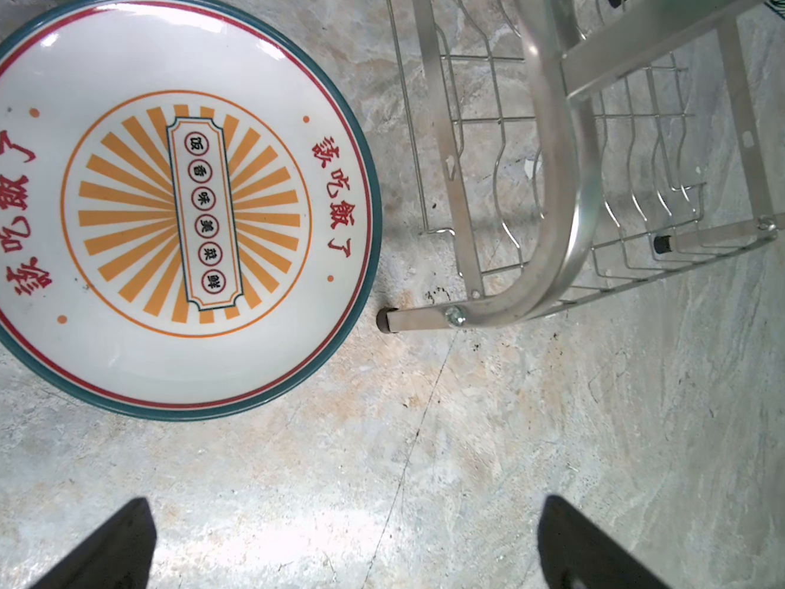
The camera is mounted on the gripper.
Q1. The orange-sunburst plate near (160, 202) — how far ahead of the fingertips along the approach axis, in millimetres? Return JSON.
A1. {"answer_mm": 144}

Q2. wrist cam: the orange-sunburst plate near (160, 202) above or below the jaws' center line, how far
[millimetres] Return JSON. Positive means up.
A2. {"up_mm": 31}

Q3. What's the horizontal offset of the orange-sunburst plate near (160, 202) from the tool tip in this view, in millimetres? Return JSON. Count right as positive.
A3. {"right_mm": -95}

